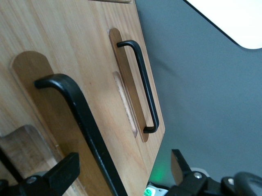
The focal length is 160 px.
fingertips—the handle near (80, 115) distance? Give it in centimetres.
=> approximately 6.4 cm
